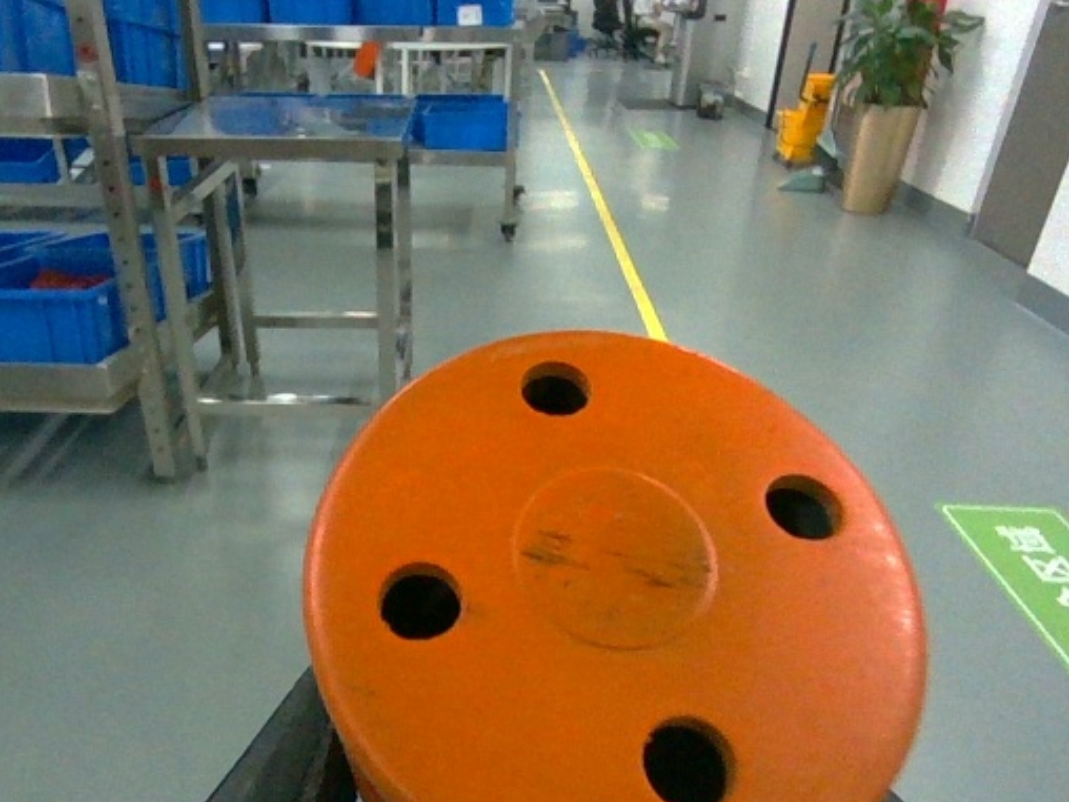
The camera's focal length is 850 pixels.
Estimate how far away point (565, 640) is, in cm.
6.4
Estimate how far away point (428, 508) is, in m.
0.065
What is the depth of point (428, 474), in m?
0.066
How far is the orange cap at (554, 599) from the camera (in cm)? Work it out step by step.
Physical size ≈ 4.8 cm
Endpoints: (320, 511), (911, 733)
Size in the image = √((911 - 320)² + (733 - 511)²) = 631 px
Depth = focal length × physical size / size in the image = 850 × 4.8 / 631 = 6.5 cm
